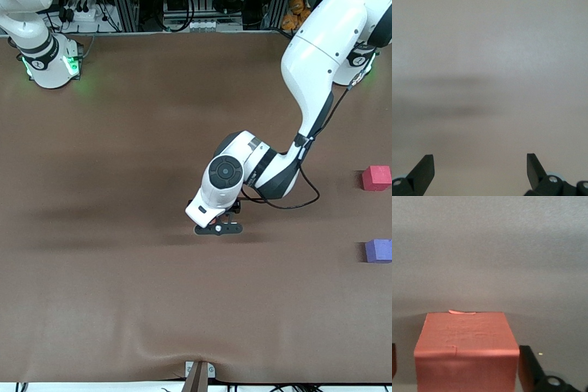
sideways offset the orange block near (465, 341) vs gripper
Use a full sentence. The lateral move that lines the hand up with the orange block near (465, 341) is 0.7 cm to the right.
